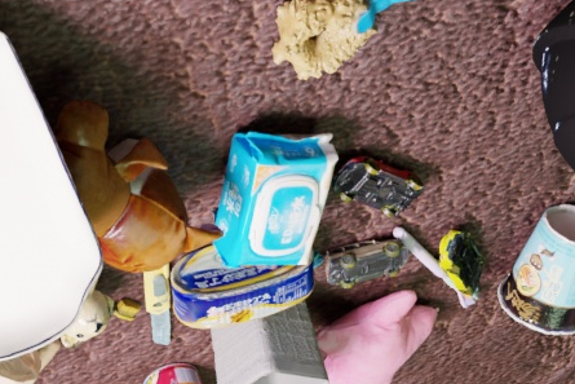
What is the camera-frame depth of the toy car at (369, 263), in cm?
126.4
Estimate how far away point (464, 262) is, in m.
1.307
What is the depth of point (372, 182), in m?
1.161
